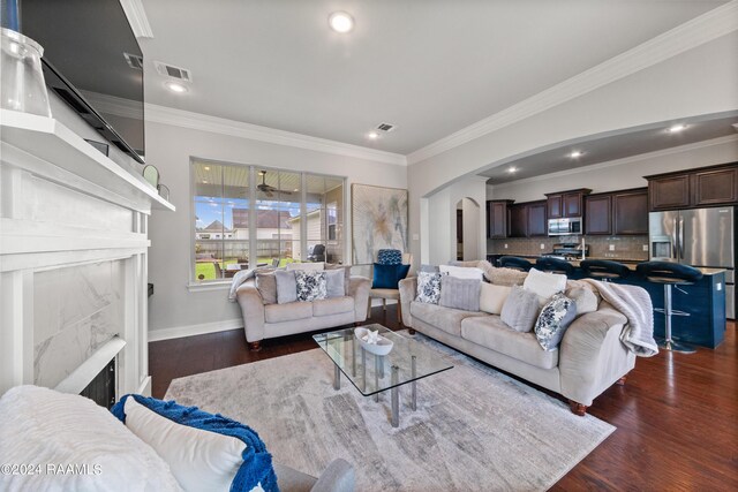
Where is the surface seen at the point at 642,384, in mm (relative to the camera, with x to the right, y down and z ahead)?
(2297, 1161, 2281)

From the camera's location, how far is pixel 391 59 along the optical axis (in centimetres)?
246

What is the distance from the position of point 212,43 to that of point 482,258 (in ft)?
19.4

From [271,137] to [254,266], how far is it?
1.93 m

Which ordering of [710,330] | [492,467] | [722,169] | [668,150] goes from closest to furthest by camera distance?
[492,467], [710,330], [722,169], [668,150]

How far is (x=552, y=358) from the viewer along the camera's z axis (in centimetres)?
199

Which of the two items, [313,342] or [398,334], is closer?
[398,334]

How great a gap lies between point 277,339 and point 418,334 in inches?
70.5

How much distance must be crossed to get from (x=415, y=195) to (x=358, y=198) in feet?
3.65

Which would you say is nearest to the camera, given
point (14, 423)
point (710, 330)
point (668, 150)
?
point (14, 423)

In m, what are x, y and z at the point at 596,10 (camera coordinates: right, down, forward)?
(1.62, -1.68, 1.94)

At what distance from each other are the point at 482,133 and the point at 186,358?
4.50 meters

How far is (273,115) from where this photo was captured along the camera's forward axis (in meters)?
3.53

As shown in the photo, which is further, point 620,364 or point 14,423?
point 620,364

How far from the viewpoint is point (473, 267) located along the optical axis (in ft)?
10.6

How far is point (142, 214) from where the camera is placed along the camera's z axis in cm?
190

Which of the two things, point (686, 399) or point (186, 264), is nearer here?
point (686, 399)

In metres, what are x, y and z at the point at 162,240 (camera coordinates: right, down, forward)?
(-2.58, -0.07, 3.40)

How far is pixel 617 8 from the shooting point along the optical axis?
1.92 m

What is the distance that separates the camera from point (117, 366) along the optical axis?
1590mm

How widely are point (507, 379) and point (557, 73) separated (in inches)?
115

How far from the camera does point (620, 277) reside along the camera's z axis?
11.3 feet

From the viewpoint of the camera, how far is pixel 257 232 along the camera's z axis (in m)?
4.08
